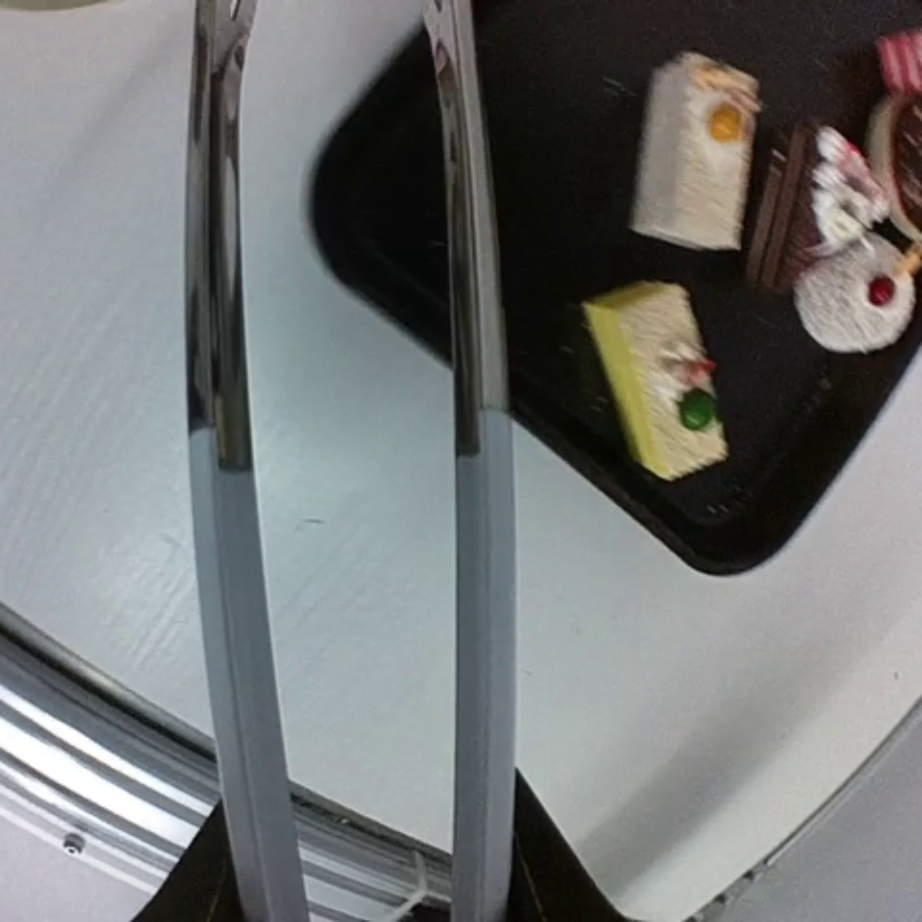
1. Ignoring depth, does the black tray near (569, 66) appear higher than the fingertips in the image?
Yes
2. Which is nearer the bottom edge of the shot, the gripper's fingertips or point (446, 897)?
Point (446, 897)
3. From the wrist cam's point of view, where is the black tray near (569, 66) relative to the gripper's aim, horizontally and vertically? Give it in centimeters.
7.1 centimetres right and 12.7 centimetres up
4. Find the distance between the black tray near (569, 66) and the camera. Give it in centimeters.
Approx. 20.6 centimetres
